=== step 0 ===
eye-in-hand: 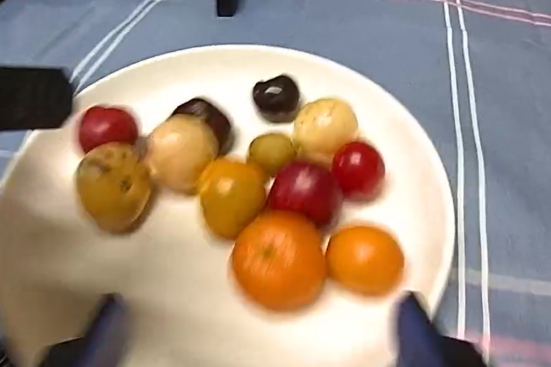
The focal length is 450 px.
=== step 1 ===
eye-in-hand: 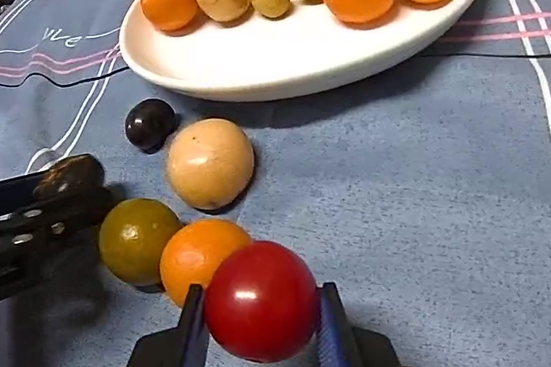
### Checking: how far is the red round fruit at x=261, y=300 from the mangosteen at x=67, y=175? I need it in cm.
around 15.3 centimeters

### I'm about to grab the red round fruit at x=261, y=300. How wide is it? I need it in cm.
around 2.9 centimeters

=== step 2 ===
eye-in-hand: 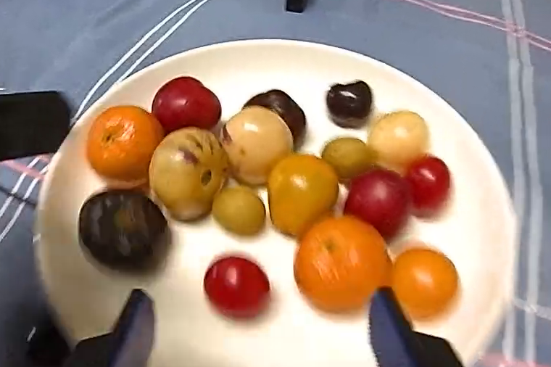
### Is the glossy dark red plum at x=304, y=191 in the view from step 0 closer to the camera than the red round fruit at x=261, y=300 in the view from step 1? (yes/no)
no

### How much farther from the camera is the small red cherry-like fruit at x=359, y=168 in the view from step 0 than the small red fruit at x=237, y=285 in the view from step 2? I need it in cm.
4.4 centimeters

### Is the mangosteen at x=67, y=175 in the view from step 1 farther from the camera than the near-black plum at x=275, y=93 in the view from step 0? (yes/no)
no

